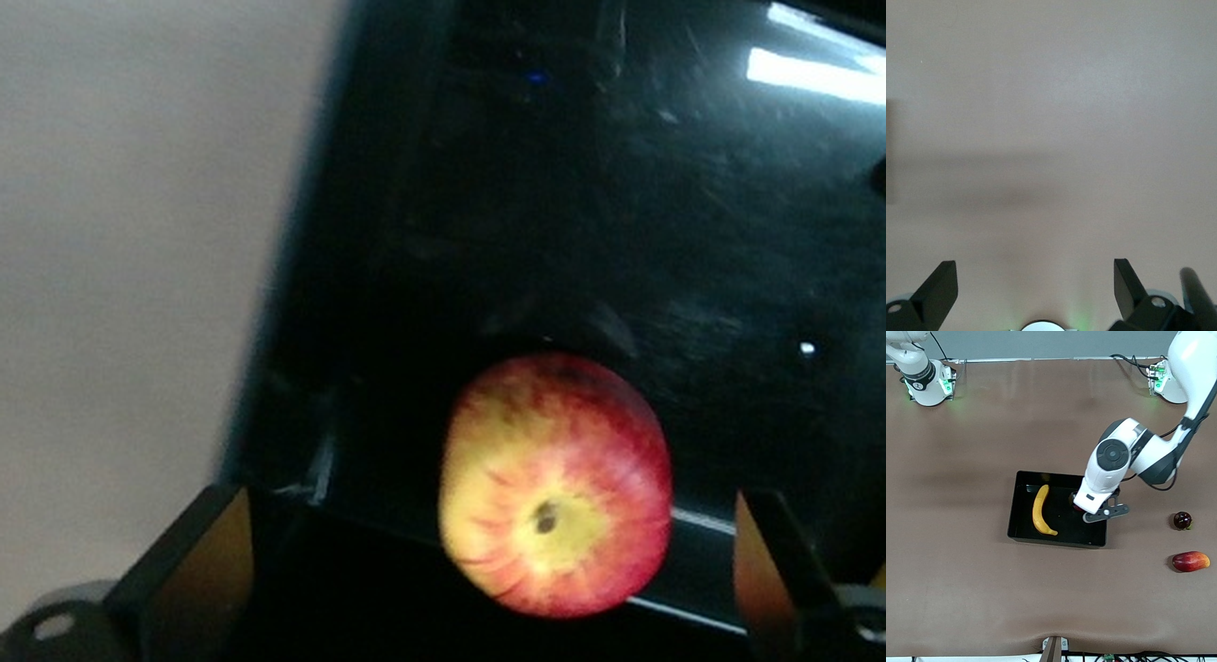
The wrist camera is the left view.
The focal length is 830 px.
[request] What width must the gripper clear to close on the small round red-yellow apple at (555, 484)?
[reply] I'd put it at 6.5 cm.
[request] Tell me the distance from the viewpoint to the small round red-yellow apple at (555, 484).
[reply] That's 22.3 cm.
